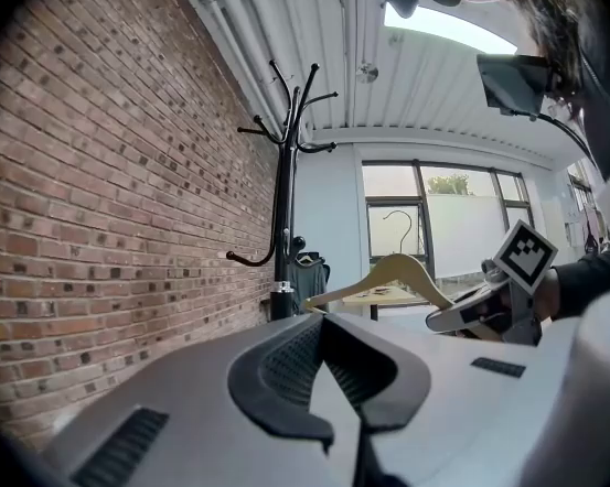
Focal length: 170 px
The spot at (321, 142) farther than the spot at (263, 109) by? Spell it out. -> seventy-one centimetres
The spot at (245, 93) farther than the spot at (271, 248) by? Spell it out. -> eighty-one centimetres
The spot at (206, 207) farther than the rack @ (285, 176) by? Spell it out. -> fifty-five centimetres
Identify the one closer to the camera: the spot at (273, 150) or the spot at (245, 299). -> the spot at (245, 299)
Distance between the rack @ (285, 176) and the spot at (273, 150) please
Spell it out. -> one hundred ninety-three centimetres
